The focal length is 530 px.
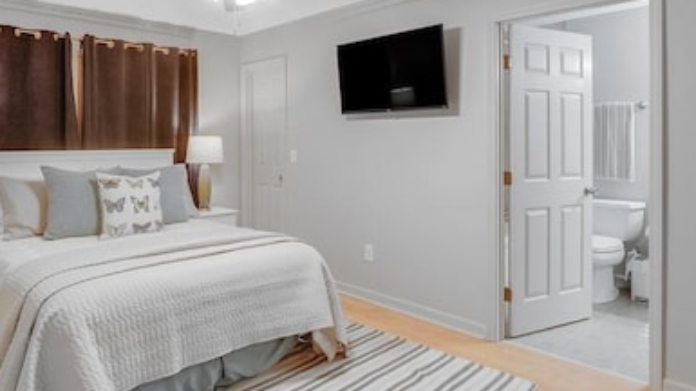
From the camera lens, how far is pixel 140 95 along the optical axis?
14.2 feet

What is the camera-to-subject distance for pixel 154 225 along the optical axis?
3.38 metres

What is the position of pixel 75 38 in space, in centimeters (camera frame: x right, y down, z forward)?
(-219, -125, 395)

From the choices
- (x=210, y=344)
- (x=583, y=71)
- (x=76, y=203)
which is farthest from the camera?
(x=583, y=71)

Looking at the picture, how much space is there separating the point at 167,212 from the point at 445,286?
6.56 ft

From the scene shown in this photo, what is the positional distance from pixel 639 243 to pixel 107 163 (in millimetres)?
4473

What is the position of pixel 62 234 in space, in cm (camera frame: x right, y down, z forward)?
(-178, 24, 313)

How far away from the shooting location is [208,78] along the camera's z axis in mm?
4892

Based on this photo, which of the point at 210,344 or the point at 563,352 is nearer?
the point at 210,344

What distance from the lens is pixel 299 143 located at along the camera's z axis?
185 inches

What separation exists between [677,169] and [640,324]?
5.30 feet

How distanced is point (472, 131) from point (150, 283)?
2228mm

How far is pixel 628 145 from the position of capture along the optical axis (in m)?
4.85

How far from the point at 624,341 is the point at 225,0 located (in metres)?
3.21

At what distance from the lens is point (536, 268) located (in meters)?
3.62

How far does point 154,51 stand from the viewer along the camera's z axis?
14.4 ft

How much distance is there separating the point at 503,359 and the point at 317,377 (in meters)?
1.12

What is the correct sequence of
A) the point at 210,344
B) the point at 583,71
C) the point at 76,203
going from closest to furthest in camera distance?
1. the point at 210,344
2. the point at 76,203
3. the point at 583,71

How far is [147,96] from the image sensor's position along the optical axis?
4373 millimetres

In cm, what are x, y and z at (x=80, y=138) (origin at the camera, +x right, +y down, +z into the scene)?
(-214, -45, 399)

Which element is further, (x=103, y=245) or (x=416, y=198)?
(x=416, y=198)

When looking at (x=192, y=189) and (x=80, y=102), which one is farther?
(x=192, y=189)

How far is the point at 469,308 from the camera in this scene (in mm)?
3622
